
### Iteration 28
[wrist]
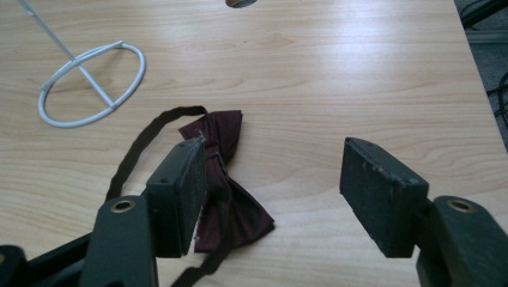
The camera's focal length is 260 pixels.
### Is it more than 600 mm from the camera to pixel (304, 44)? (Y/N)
N

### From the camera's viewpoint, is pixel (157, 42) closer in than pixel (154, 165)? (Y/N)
N

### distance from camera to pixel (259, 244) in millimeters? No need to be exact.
approximately 184 mm


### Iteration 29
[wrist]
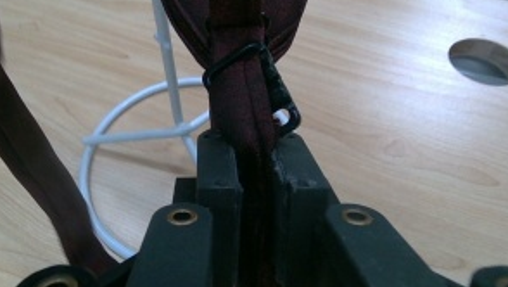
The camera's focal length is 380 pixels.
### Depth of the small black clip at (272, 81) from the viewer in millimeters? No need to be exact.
approximately 93 mm

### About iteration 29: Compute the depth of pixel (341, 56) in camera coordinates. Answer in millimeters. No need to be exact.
approximately 287 mm

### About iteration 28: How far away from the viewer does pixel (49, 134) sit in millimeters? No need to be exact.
approximately 284 mm

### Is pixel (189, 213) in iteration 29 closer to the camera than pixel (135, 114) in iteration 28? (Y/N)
Y

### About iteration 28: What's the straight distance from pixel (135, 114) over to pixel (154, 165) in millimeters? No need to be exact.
approximately 74 mm

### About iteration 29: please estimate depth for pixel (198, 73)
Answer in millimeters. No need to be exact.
approximately 275 mm

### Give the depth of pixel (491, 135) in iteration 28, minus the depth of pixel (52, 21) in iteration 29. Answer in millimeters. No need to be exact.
-113 mm

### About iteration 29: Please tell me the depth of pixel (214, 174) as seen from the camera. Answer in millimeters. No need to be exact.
approximately 80 mm

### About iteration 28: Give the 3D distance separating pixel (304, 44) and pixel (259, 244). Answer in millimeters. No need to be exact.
approximately 214 mm

